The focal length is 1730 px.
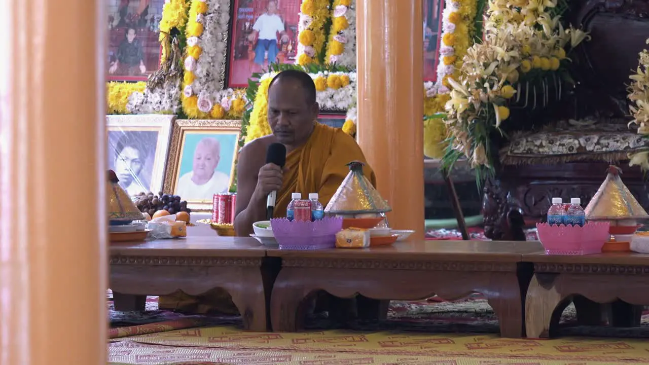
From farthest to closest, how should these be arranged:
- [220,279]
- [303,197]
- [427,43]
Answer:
[427,43]
[303,197]
[220,279]

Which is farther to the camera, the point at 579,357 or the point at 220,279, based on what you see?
the point at 220,279

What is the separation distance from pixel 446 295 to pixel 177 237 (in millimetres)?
1672

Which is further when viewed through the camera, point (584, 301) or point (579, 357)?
point (584, 301)

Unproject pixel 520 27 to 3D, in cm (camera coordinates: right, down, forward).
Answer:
(114, -90, 1004)

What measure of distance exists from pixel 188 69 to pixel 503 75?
683cm

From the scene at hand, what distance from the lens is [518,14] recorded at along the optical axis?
34.5ft

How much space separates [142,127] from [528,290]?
1092 cm

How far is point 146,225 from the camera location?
6774 millimetres

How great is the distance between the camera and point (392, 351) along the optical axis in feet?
16.5

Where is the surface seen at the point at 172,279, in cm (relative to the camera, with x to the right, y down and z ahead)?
(-51, 33, 584)

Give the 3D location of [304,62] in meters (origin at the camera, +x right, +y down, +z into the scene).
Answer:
(-0.17, -1.04, 14.87)

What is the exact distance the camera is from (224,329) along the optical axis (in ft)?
19.3

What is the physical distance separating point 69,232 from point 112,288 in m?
4.30

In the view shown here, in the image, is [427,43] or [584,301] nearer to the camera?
[584,301]

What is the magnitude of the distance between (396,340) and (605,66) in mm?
5557

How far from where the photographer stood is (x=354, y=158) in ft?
24.4

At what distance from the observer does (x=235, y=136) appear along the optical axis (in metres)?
15.5

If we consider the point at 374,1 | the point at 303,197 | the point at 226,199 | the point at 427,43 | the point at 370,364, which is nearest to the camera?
the point at 370,364

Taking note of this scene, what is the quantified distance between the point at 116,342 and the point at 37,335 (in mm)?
3764

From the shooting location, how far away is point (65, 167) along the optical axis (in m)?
1.66

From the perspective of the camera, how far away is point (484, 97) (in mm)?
9536

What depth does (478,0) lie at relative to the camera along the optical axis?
14106 mm
